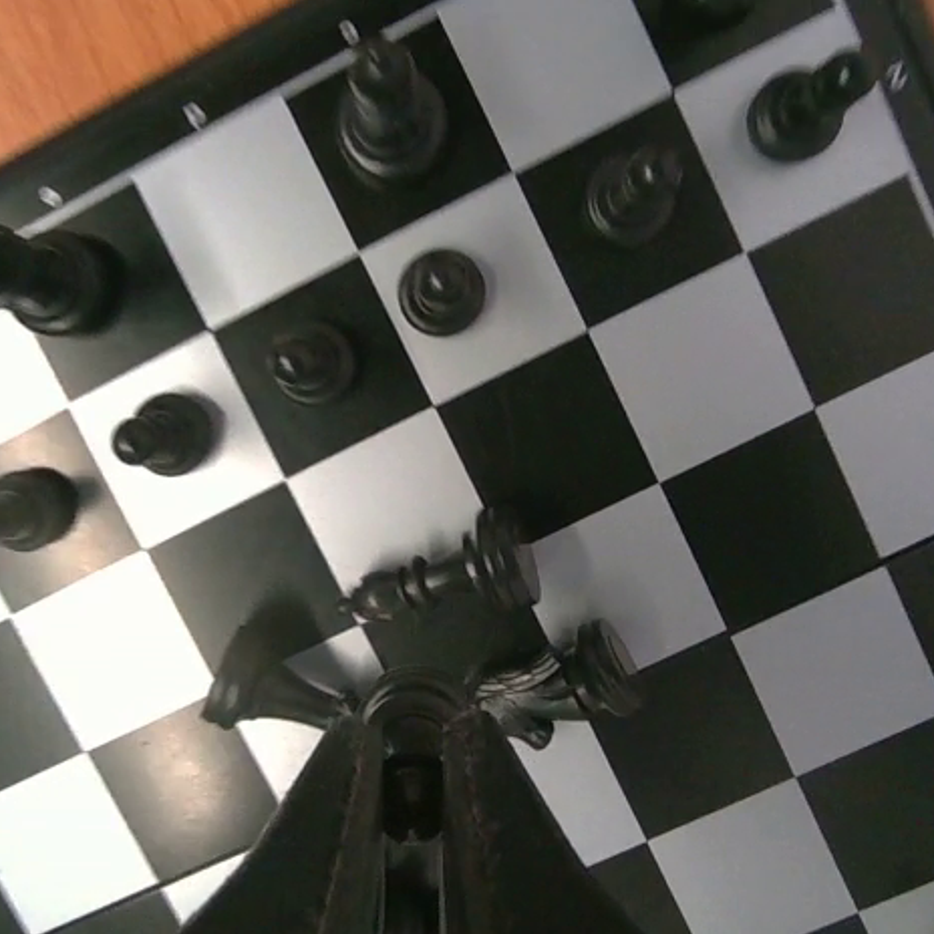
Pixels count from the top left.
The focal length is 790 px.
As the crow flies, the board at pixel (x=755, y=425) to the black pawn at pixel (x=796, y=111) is 5 centimeters.
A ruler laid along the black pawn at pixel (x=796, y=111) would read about 2 centimeters.
